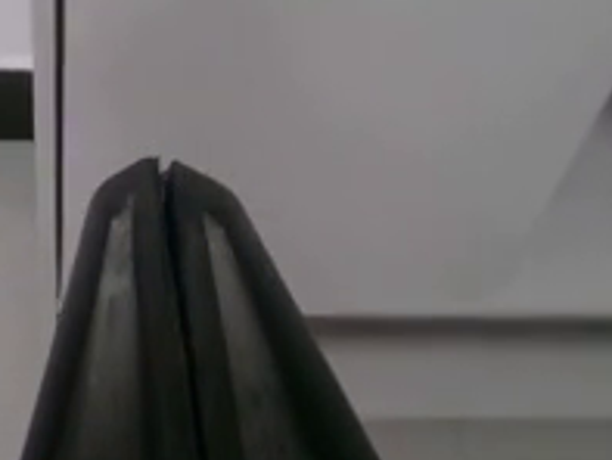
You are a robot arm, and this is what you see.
Is the gap between the camera and the point at (570, 240) smaller than 1000 mm? Answer yes or no.
Answer: Yes
what's the real distance the point at (144, 144) to the point at (570, 240)
Answer: 255 mm
I'm checking: the point at (116, 119) further than 650 mm from the camera? Answer yes or no.
Answer: No
The point at (144, 144) or the point at (520, 393): which one is farther away from the camera?
Answer: The point at (520, 393)
